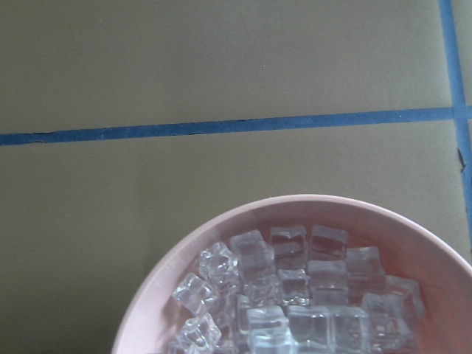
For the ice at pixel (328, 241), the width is 2.2 cm.
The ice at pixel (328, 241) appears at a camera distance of 21.9 cm.
